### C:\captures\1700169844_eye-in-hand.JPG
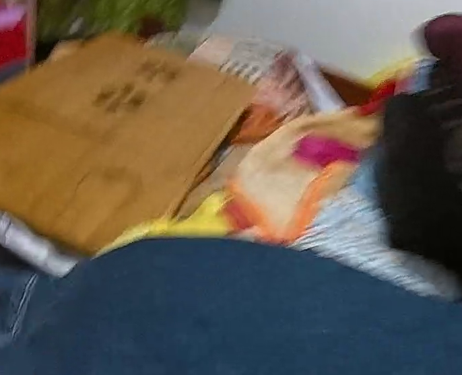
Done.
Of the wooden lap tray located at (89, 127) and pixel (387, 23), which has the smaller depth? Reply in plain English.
Of the wooden lap tray located at (89, 127) and pixel (387, 23), nearest the camera position is the wooden lap tray located at (89, 127).
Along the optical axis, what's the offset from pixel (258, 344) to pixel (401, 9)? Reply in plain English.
Along the optical axis, pixel (401, 9) is offset behind pixel (258, 344) by 1057 millimeters.
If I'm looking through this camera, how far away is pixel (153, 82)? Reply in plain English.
The camera is separated from pixel (153, 82) by 643 millimeters.
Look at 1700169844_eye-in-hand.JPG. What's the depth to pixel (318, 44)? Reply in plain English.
By my estimate, pixel (318, 44) is 1458 millimeters from the camera.
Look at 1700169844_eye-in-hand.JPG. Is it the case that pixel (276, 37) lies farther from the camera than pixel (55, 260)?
Yes
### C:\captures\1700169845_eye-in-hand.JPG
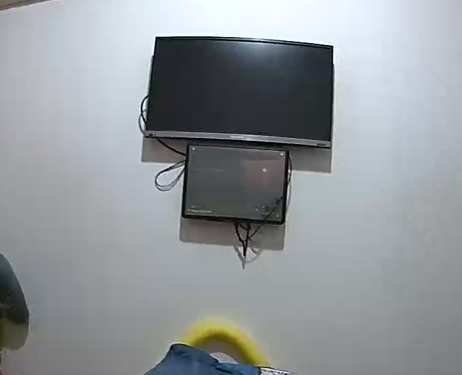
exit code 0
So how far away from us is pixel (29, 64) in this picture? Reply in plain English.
From where the picture was taken, pixel (29, 64) is about 1704 millimeters away.
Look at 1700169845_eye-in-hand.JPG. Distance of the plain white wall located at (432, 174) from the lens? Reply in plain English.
The distance from the camera to the plain white wall located at (432, 174) is 1626 millimeters.
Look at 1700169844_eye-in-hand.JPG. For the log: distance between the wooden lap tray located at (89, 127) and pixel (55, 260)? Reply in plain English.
The vector from the wooden lap tray located at (89, 127) to pixel (55, 260) has a length of 199 millimeters.
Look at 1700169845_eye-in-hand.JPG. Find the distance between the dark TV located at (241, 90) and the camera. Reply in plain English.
From where the picture was taken, the dark TV located at (241, 90) is about 1601 millimeters away.
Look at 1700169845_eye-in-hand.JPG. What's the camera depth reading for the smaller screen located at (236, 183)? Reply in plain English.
By my estimate, the smaller screen located at (236, 183) is 1573 millimeters from the camera.
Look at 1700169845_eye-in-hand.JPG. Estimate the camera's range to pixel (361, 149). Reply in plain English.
Measured from the camera, pixel (361, 149) is 1640 millimeters away.
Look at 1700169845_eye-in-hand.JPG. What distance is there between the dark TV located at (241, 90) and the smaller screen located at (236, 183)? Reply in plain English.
From the dark TV located at (241, 90) to the smaller screen located at (236, 183) it is 370 millimeters.
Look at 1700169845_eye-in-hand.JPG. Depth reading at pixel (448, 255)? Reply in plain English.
Relative to the camera, pixel (448, 255) sits at a depth of 1603 millimeters.
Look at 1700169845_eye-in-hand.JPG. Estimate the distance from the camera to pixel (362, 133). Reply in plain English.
By my estimate, pixel (362, 133) is 1644 millimeters from the camera.
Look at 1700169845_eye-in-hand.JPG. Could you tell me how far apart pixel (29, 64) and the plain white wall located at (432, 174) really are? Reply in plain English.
The distance of pixel (29, 64) from the plain white wall located at (432, 174) is about 1846 millimeters.
